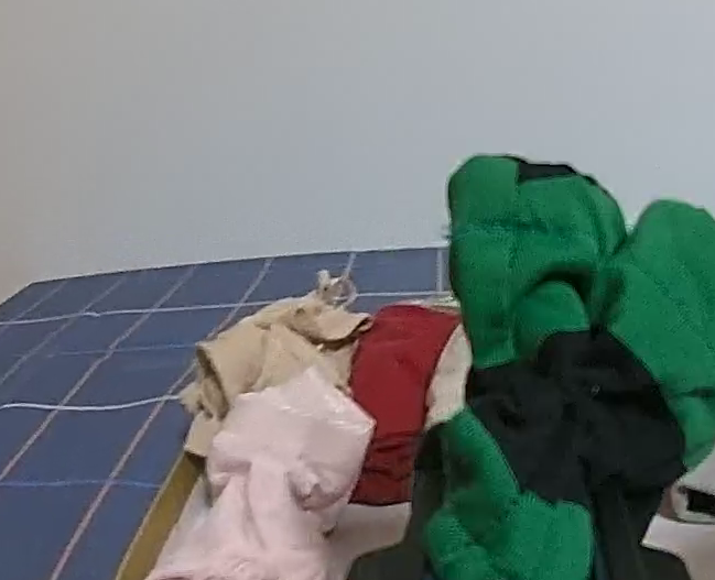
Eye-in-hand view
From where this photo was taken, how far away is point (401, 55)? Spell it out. Sixty-one centimetres
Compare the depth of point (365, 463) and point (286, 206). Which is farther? Point (286, 206)
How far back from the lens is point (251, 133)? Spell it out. Sixty-six centimetres
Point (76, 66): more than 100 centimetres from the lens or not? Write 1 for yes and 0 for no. 0
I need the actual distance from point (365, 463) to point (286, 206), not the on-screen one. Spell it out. Forty-three centimetres
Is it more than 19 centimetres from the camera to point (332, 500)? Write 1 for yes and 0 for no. 1
